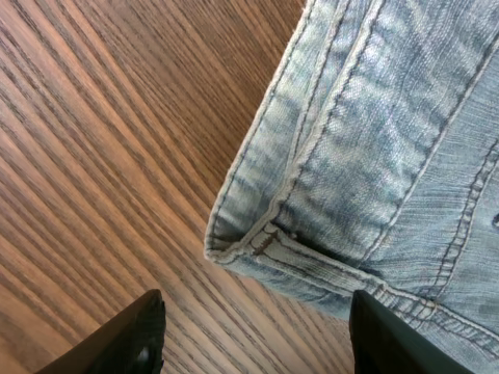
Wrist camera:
- The denim — how much sideways and how much up or down to line up?
A. right 2.6 inches; up 0.2 inches
B. left 2.6 inches; up 0.2 inches
- A
- In the approach direction, what's the distance between the fingertips and the denim?
A. 3.4 inches
B. 2.4 inches
- B
